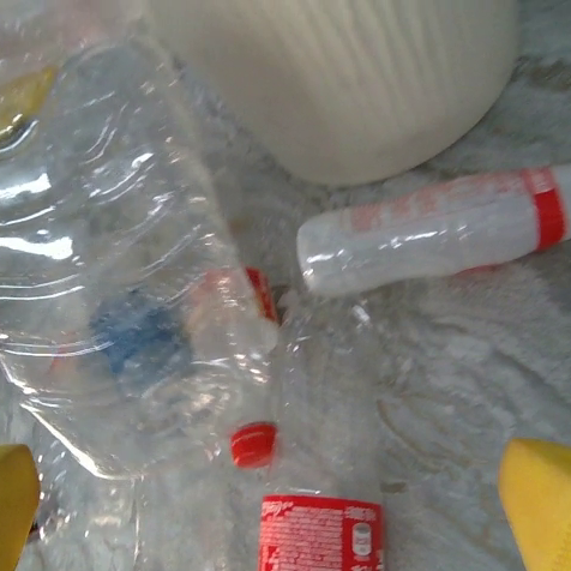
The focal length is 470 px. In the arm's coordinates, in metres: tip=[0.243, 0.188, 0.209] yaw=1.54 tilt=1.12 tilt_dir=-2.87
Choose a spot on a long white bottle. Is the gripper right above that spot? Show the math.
Long white bottle: at (469, 222)
Spot straight below the gripper: (473, 542)
Error right in the image ≈ 0.046 m
Error up in the image ≈ 0.145 m
Image right, in the arm's axes = (cos(yaw), sin(yaw)) = (cos(1.54), sin(1.54)) = (0.031, 1.000)
Image up, in the arm's axes = (-sin(yaw), cos(yaw)) = (-1.000, 0.031)
Move = error right × image right + error up × image up = 0.046 × (0.031, 1.000) + 0.145 × (-1.000, 0.031) = (-0.144, 0.050) m
New position = tip + move = (0.243, 0.188) + (-0.144, 0.050) = (0.099, 0.238) m
Distance to move = √((-0.144)² + 0.050²) = 0.152 m
Lined up (within 0.02 m)? 0.152 ≥ 0.02, so no
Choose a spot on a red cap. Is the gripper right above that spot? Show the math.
Red cap: at (253, 443)
Spot straight below the gripper: (473, 542)
Error right in the image ≈ -0.101 m
Error up in the image ≈ 0.055 m
Image right, in the arm's axes = (cos(yaw), sin(yaw)) = (cos(1.54), sin(1.54)) = (0.031, 1.000)
Image up, in the arm's axes = (-sin(yaw), cos(yaw)) = (-1.000, 0.031)
Move = error right × image right + error up × image up = -0.101 × (0.031, 1.000) + 0.055 × (-1.000, 0.031) = (-0.058, -0.099) m
New position = tip + move = (0.243, 0.188) + (-0.058, -0.099) = (0.185, 0.089) m
Distance to move = √((-0.058)² + (-0.099)²) = 0.115 m
Lined up (within 0.02 m)? 0.115 ≥ 0.02, so no
